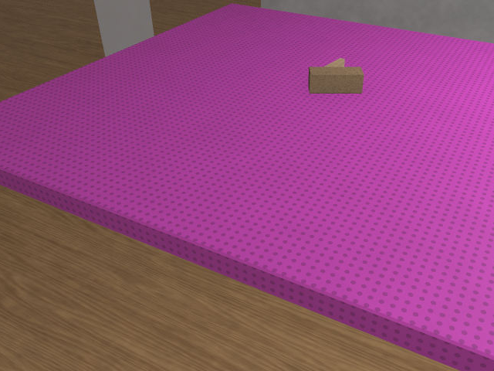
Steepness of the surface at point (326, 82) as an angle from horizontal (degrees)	90
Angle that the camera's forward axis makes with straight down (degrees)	56
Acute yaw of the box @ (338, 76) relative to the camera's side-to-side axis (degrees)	2
